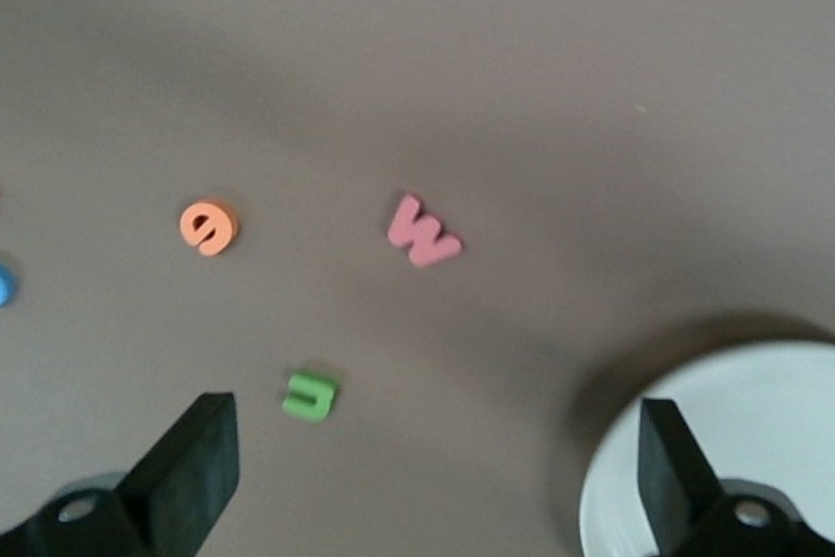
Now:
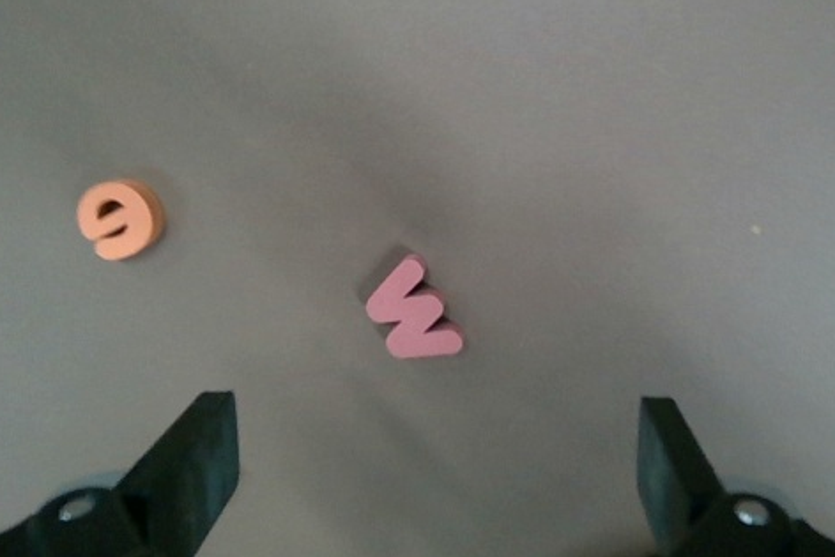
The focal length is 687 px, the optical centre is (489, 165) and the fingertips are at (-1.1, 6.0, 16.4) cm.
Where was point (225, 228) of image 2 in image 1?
[280, 213]
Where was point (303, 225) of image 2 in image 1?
[330, 195]
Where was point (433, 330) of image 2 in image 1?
[438, 241]
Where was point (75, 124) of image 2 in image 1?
[159, 171]
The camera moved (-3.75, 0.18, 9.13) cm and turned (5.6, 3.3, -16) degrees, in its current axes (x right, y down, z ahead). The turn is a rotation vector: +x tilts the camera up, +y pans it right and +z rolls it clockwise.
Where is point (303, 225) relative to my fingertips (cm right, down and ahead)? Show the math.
In image 1: (330, 195)
Lens distortion: small
Corrected for the turn = (330, 195) rotated by (-5.6, -3.3, 16) degrees = (276, 211)
Shift in x = 276 - 303 = -27 px
Pixels from centre = 276 - 489 = -213 px
Depth = (focal length * move right - pixels from centre * move ahead) / shift = (687 * (-3.75) - (-213) * 9.13) / (-27) = (-2576.25 - (-1944.69)) / (-27) = -631.56 / (-27) = 23.4 cm
Right of the camera = (x - centre x) * depth / focal length = (303 - 489) * 23.4 / 687 = -6.3 cm
Down from the camera = (y - centre y) * depth / focal length = (225 - 165) * 23.4 / 687 = 2.0 cm
From the fingertips = (right, down, depth) - fingertips = (-6.3, 2.0, 23.4) - (-1.1, 6.0, 16.4) = (-5.2, -4.0, 7.0) cm
Between the fingers? no
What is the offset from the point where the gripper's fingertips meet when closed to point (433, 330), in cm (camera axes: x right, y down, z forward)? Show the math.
In image 1: (438, 241)
Lens distortion: small
Corrected for the turn = (438, 241) rotated by (-5.6, -3.3, 16) degrees = (369, 287)
Shift in x = 369 - 433 = -64 px
Pixels from centre = 369 - 489 = -120 px
Depth = (focal length * move right - pixels from centre * move ahead) / shift = (687 * (-3.75) - (-120) * 9.13) / (-64) = (-2576.25 - (-1095.6)) / (-64) = -1480.65 / (-64) = 23.1 cm
Right of the camera = (x - centre x) * depth / focal length = (433 - 489) * 23.1 / 687 = -1.9 cm
Down from the camera = (y - centre y) * depth / focal length = (330 - 165) * 23.1 / 687 = 5.5 cm
From the fingertips = (right, down, depth) - fingertips = (-1.9, 5.5, 23.1) - (-1.1, 6.0, 16.4) = (-0.8, -0.5, 6.7) cm
Between the fingers? no
